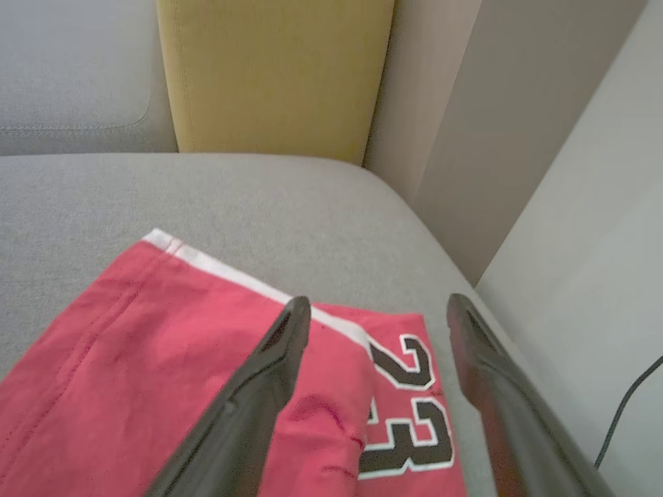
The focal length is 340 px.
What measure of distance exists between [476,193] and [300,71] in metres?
0.307

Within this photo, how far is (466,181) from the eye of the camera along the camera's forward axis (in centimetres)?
49.1

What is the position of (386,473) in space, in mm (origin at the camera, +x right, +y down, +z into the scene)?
(31, 128, 181)

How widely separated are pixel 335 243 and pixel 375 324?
128 mm

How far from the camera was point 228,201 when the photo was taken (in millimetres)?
407

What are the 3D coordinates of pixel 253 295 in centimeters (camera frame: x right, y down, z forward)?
(-6.1, 3.8, 27.9)

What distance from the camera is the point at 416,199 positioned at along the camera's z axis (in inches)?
19.58

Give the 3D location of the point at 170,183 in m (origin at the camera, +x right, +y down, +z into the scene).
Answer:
(-0.183, -0.073, 0.419)

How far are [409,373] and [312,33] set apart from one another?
0.443m

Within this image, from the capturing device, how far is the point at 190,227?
35.6 cm

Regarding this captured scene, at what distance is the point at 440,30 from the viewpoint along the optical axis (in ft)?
1.359

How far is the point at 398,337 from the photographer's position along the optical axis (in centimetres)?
26.2

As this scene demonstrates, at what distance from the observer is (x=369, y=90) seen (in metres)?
0.530

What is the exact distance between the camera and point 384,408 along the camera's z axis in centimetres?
21.1

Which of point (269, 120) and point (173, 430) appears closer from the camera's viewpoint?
point (173, 430)

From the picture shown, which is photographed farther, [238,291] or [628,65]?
[628,65]

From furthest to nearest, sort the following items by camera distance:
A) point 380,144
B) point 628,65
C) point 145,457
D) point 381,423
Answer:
point 380,144 > point 628,65 > point 381,423 > point 145,457

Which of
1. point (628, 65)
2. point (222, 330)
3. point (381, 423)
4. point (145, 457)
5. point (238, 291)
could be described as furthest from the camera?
point (628, 65)

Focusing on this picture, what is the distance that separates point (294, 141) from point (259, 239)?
0.823ft

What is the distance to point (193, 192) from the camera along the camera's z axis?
413 mm

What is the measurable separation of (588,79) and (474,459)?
0.505m

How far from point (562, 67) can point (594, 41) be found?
49 millimetres

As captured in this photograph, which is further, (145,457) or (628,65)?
(628,65)
